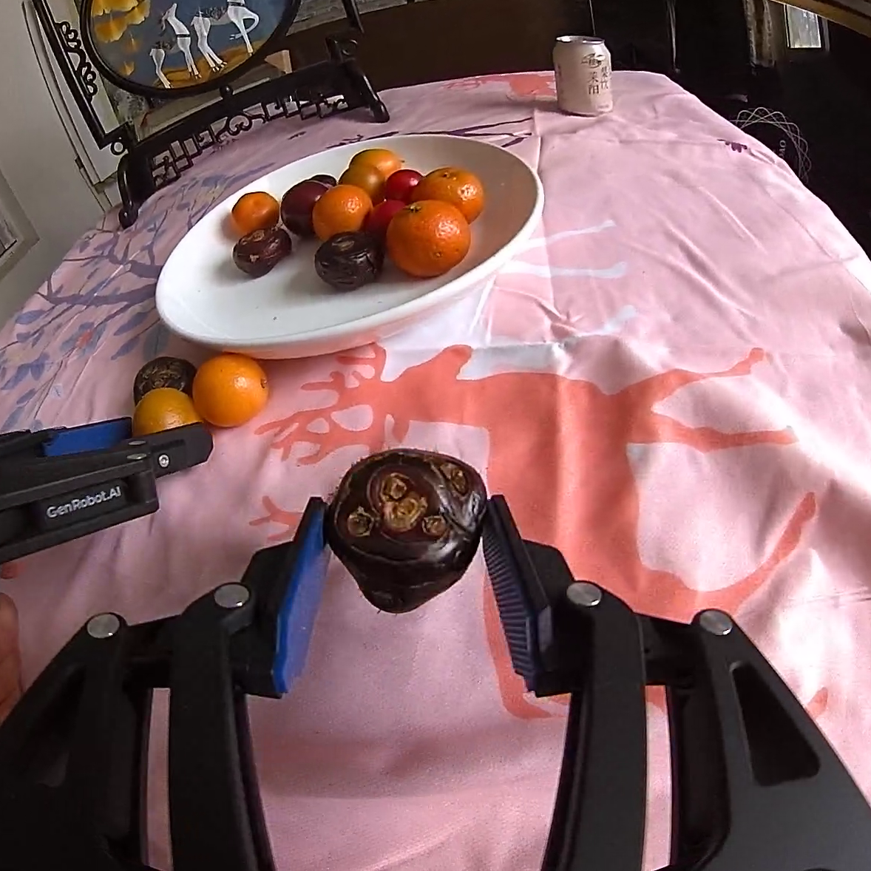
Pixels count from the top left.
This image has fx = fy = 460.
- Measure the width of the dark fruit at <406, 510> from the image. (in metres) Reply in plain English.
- The real width of the dark fruit at <406, 510> is roughly 0.041 metres.
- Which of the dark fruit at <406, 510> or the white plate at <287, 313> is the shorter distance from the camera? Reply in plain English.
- The dark fruit at <406, 510> and the white plate at <287, 313> differ in depth, and the closer of them is the dark fruit.
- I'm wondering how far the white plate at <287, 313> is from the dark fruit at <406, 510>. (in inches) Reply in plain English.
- The distance from the dark fruit at <406, 510> to the white plate at <287, 313> is 7.1 inches.
